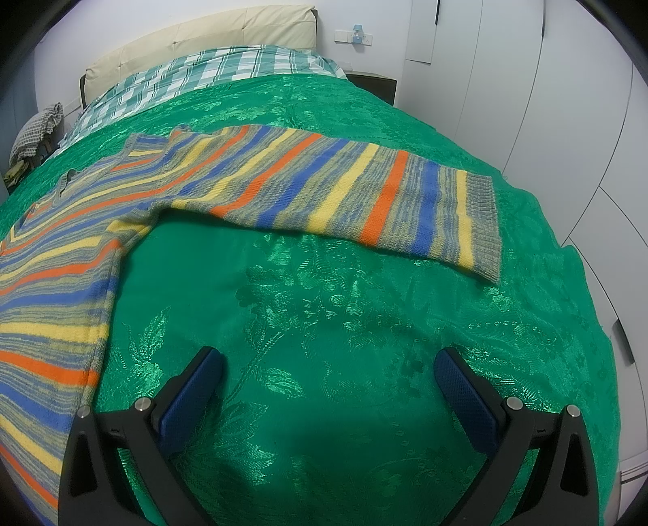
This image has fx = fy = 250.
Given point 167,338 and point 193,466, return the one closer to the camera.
point 193,466
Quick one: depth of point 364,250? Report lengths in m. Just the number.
0.125
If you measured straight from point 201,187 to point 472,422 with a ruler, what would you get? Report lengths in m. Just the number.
0.198
